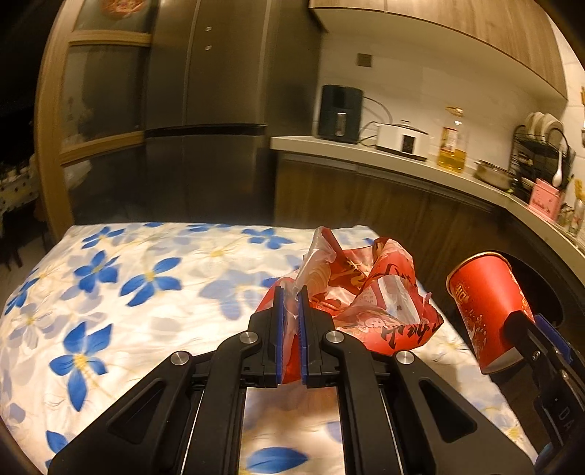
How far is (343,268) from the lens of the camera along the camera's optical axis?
0.450ft

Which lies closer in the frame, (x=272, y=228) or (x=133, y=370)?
(x=133, y=370)

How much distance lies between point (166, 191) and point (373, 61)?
4.483 ft

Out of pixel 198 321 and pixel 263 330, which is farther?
pixel 198 321

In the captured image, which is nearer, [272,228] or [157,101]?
[272,228]

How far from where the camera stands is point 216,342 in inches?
8.05

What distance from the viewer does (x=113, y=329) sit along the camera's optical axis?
182mm

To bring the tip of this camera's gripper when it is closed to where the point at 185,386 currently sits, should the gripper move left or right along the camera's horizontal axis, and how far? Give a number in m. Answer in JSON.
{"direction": "left", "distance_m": 0.033}

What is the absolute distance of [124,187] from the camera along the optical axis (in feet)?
3.283

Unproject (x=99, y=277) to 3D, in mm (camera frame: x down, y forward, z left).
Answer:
(58, 246, 290)

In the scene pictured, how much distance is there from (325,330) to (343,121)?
1076 mm

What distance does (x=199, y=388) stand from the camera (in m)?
0.060

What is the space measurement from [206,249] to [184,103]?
77.6cm

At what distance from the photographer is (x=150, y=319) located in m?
0.212

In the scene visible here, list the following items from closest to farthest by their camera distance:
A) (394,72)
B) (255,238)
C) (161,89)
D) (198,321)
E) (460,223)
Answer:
(198,321), (255,238), (460,223), (161,89), (394,72)

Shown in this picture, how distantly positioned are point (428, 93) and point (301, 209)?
1035 mm

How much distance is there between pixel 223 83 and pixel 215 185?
412mm

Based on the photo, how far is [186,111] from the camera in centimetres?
76.4

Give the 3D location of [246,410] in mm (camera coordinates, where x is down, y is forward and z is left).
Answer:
(143, 147, 37)

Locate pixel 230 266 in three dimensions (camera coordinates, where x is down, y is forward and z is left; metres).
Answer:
(0.040, 0.319, 0.089)

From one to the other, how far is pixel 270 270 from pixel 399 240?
679 mm

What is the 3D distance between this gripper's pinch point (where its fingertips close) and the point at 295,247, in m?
0.277

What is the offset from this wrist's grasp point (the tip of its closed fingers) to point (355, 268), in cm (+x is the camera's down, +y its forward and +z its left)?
(-1.6, 1.1, -4.2)

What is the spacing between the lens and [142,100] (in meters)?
0.873

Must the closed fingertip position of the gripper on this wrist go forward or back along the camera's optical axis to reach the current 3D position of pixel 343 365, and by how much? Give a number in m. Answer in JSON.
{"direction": "back", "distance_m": 0.066}

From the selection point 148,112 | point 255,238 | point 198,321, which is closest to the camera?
point 198,321

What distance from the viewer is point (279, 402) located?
0.515 ft
